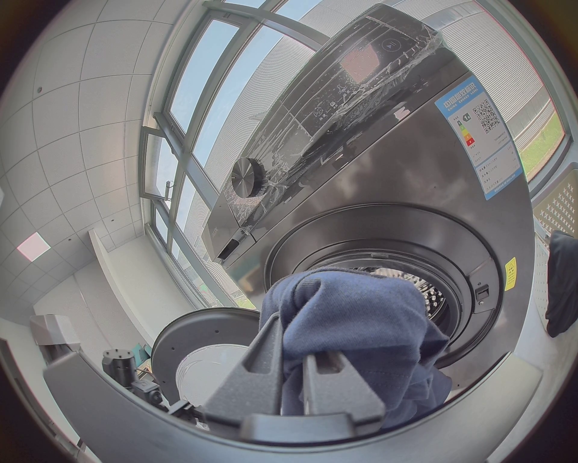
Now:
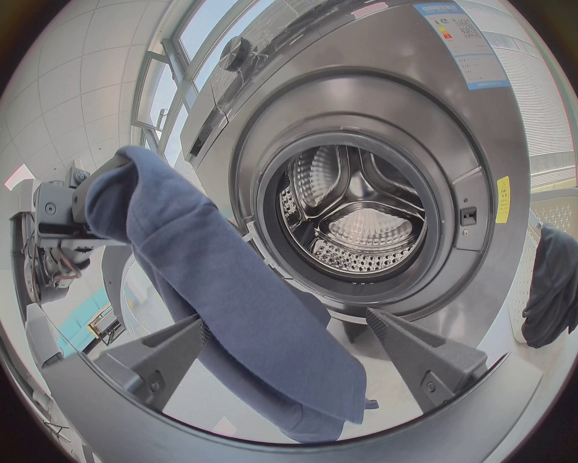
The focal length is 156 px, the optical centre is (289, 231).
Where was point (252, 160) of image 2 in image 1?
[285, 272]
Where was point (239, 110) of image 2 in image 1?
[264, 234]
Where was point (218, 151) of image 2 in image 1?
[248, 262]
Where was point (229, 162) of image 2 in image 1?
[261, 271]
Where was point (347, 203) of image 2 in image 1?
hidden
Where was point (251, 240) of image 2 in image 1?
hidden
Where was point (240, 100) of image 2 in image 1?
[263, 225]
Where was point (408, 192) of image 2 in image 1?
hidden
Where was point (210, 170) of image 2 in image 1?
[242, 274]
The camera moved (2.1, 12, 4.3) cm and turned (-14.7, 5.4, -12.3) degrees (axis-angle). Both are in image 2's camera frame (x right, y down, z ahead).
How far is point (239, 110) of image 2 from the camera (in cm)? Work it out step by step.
In image 1: (264, 234)
Lens distortion: too large to triangulate
Estimated depth ≈ 20.3 cm
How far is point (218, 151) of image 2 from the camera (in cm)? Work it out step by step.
In image 1: (248, 262)
Lens distortion: too large to triangulate
Estimated depth ≈ 27.7 cm
